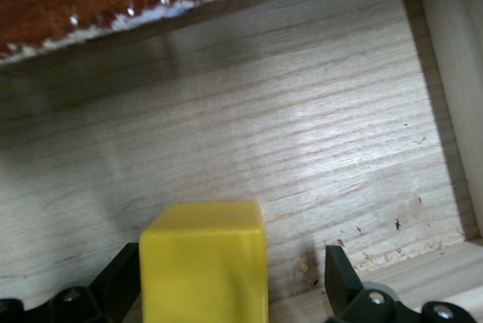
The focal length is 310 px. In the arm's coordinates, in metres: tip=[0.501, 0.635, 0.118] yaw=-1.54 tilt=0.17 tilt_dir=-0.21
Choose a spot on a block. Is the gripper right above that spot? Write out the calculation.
Block: at (204, 263)
Going straight down, the gripper lands at: (237, 252)
Offset right in the picture ≈ -0.012 m
Offset up in the picture ≈ 0.011 m (as if seen from straight overhead; perspective puts the point's pixel below the landing spot)
Picture right, in the arm's axes = (cos(yaw), sin(yaw)) = (cos(-1.54), sin(-1.54)) = (0.031, -1.000)
Picture up, in the arm's axes = (-sin(yaw), cos(yaw)) = (1.000, 0.031)
Move = offset right × picture right + offset up × picture up = -0.012 × (0.031, -1.000) + 0.011 × (1.000, 0.031) = (0.011, 0.012) m
Target = tip + move = (0.501, 0.635) + (0.011, 0.012) = (0.512, 0.647) m
Length of the move = √(0.011² + 0.012²) = 0.016 m
Lined up (within 0.02 m)? 0.016 < 0.02, so yes
